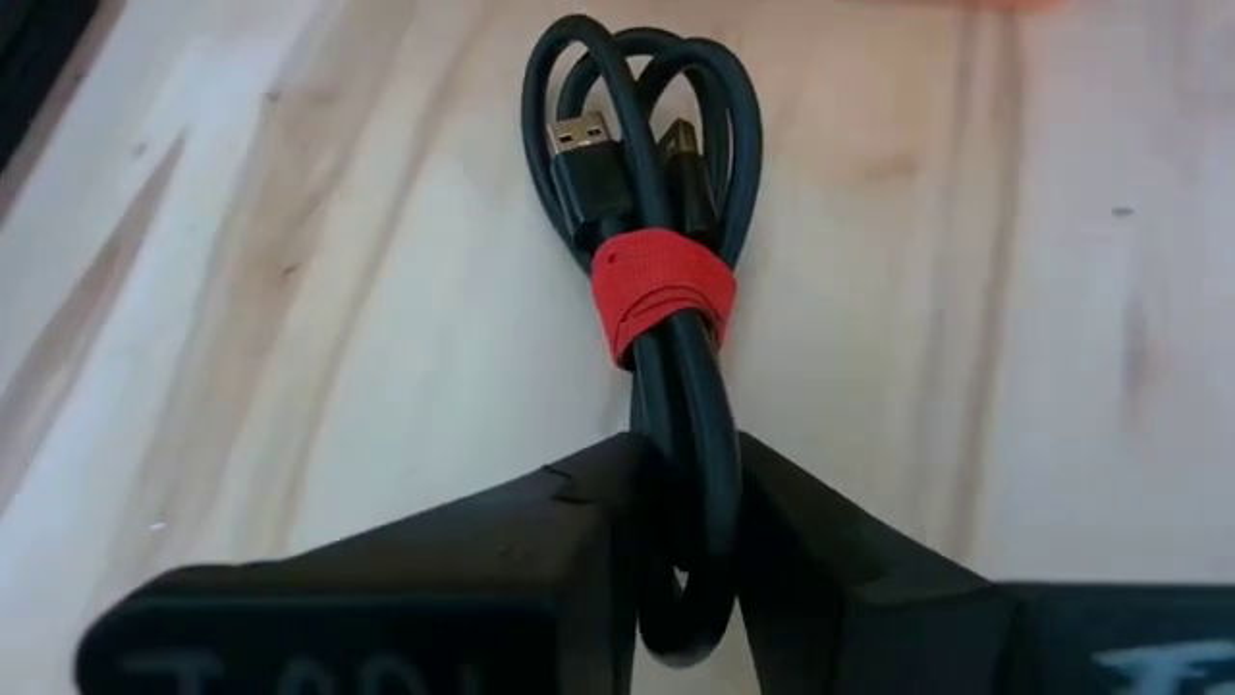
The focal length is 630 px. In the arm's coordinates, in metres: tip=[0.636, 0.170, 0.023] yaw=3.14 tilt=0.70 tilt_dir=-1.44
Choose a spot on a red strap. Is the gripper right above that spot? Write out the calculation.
Red strap: pixel (658, 277)
Going straight down, the gripper lands at: (681, 463)
Offset right in the picture: about -0.002 m
Offset up in the picture: about 0.028 m
Picture right, in the arm's axes = (cos(yaw), sin(yaw)) = (cos(3.14), sin(3.14)) = (-1.000, 0.002)
Picture up, in the arm's axes = (-sin(yaw), cos(yaw)) = (-0.002, -1.000)
Move = offset right * picture right + offset up * picture up = -0.002 * (-1.000, 0.002) + 0.028 * (-0.002, -1.000) = (0.002, -0.028) m
Target = tip + move = (0.636, 0.170) + (0.002, -0.028) = (0.638, 0.142) m
Length of the move = sqrt(0.002^2 + (-0.028)^2) = 0.028 m
Lined up (within 0.02 m)? 0.028 >= 0.02, so no
